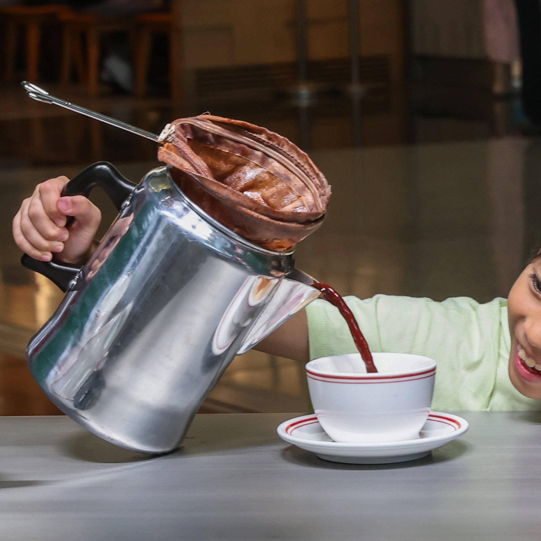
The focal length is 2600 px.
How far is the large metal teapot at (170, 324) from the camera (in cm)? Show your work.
Endpoints: (74, 178), (282, 323)
Real size ≈ 20.2 cm
Size in pixels = √((282 - 74)² + (323 - 178)²) = 254 px
Distance from the camera = focal length · real size / size in pixels = 2600 · 20.2 / 254 = 206.8 cm
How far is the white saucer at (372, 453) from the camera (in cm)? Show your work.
Endpoints: (276, 432), (468, 427)
Real size ≈ 15.2 cm
Size in pixels = √((468 - 276)² + (432 - 427)²) = 192 px
Distance from the camera = focal length · real size / size in pixels = 2600 · 15.2 / 192 = 205.8 cm
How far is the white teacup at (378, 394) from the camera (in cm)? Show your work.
Endpoints: (309, 392), (432, 392)
Real size ≈ 10.0 cm
Size in pixels = 432 - 309 = 123 px
Distance from the camera = focal length · real size / size in pixels = 2600 · 10.0 / 123 = 211.4 cm
